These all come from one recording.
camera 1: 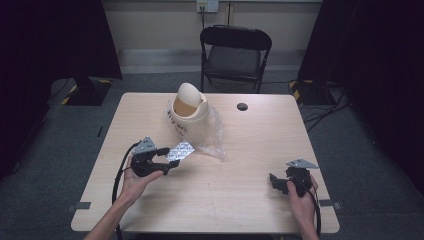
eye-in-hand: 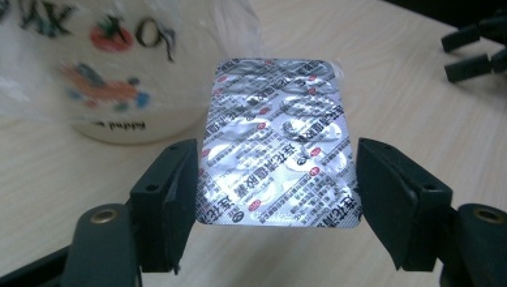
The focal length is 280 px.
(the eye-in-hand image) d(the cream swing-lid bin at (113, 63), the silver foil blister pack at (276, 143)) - 11.8 centimetres.
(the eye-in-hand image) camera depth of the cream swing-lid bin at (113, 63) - 16.2 centimetres.
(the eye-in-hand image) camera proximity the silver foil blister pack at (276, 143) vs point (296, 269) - The silver foil blister pack at (276, 143).
